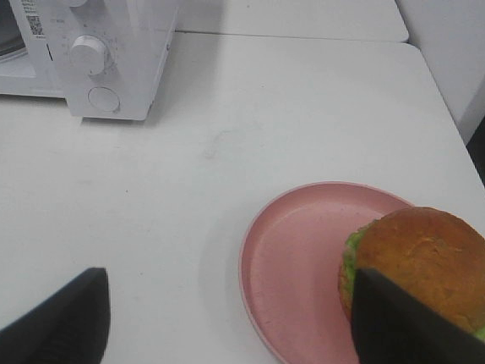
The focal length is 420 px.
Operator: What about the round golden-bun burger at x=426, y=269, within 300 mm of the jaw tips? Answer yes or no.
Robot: Yes
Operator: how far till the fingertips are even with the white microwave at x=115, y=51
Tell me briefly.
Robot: Close to 375 mm.
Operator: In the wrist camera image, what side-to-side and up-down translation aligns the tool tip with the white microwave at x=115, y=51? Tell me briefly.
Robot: Move the gripper 118 mm left and 45 mm up.
